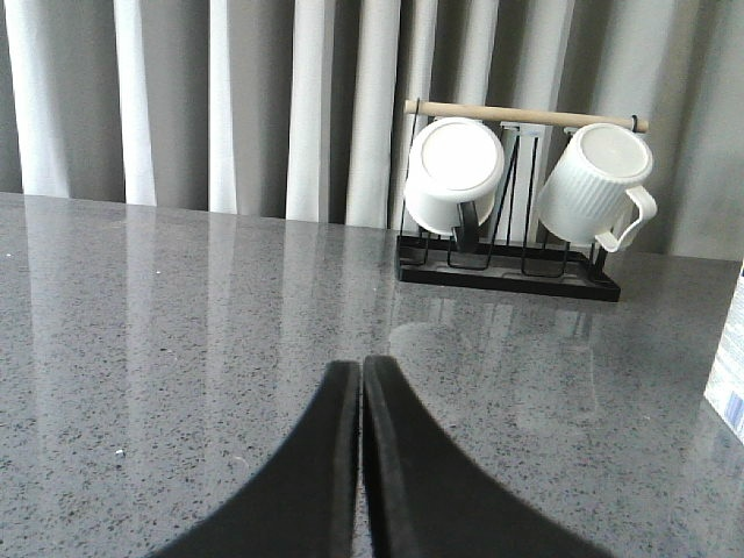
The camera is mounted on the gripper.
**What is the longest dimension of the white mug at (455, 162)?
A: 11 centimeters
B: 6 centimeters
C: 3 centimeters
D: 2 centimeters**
A

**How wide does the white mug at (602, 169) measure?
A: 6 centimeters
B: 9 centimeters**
B

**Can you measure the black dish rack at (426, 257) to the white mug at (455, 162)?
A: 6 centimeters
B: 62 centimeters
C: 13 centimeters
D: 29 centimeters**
C

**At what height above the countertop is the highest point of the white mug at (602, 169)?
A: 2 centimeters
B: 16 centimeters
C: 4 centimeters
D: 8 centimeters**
B

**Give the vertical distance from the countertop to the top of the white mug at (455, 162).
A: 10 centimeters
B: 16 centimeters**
B

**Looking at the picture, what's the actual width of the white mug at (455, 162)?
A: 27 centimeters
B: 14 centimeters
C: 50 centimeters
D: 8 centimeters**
D

